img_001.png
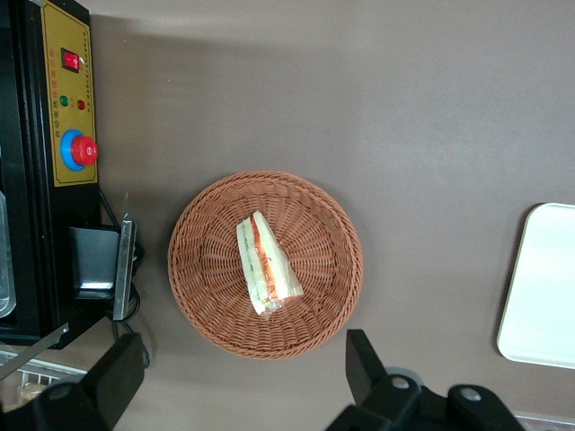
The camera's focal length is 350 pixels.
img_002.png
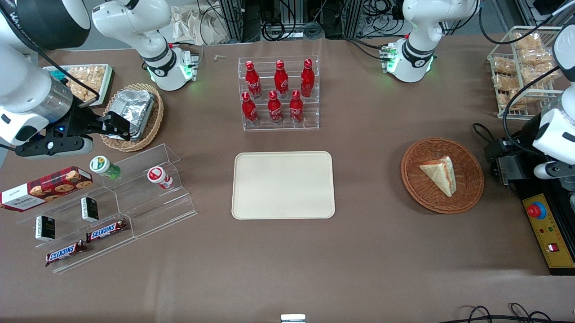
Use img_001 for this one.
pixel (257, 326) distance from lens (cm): 57
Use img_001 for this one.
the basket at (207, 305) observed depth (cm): 56
